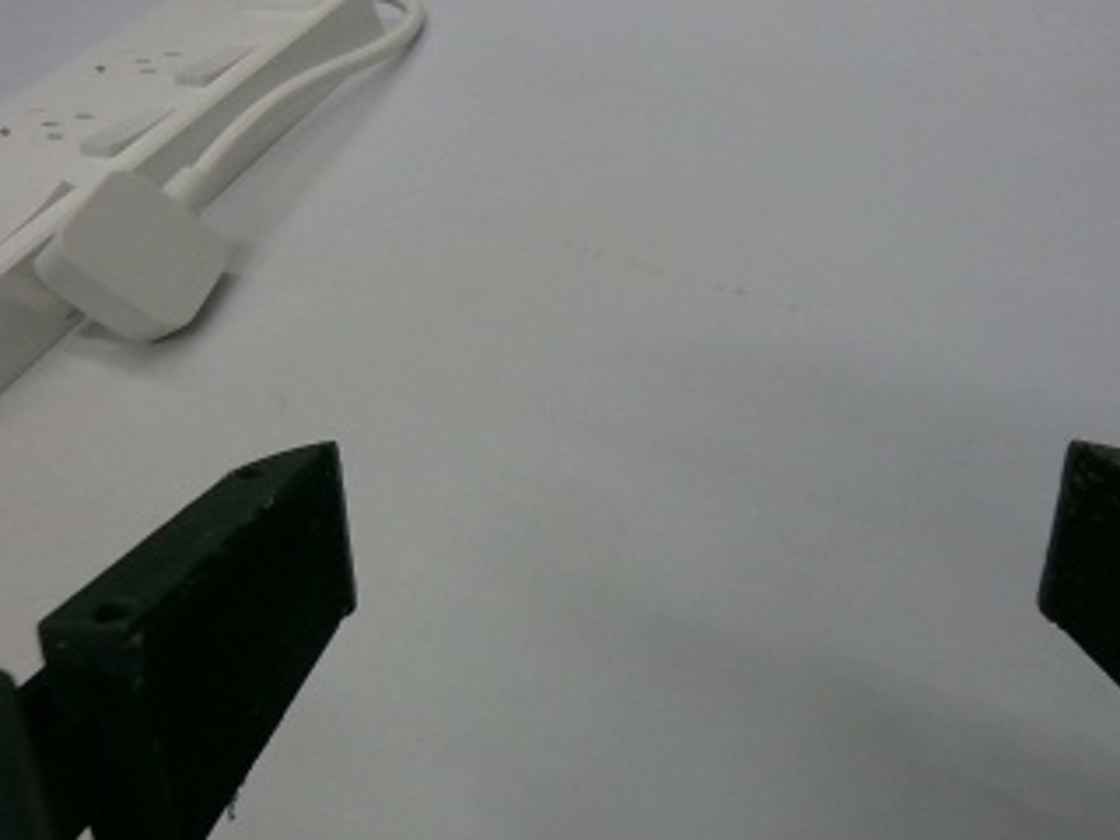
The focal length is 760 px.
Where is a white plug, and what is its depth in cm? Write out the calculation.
Position in the image: (127, 260)
Opposite edges: (90, 316), (179, 208)
Apparent size = sqrt((179 - 90)^2 + (316 - 208)^2) = 140 px
Physical size ≈ 3.7 cm
Depth = focal length * physical size / apparent size = 760 * 3.7 / 140 = 20.1 cm
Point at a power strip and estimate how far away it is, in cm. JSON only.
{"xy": [138, 103], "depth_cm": 25.3}
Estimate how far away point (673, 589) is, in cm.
14.5
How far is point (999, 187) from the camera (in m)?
0.212
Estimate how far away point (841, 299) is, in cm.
19.0
